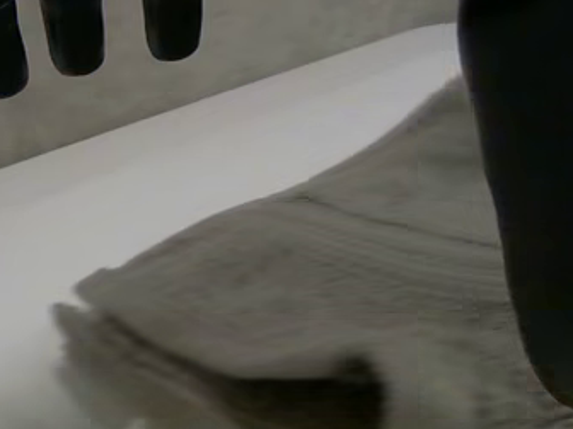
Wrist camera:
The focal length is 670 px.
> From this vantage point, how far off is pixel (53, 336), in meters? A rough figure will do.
0.33 m.
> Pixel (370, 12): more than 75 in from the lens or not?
Nope.
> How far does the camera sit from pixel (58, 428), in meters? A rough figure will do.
0.27 m.
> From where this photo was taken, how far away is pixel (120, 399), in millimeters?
281 mm.
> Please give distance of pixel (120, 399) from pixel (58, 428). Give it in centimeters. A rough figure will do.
3 cm.
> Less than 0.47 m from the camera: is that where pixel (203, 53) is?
Nope.
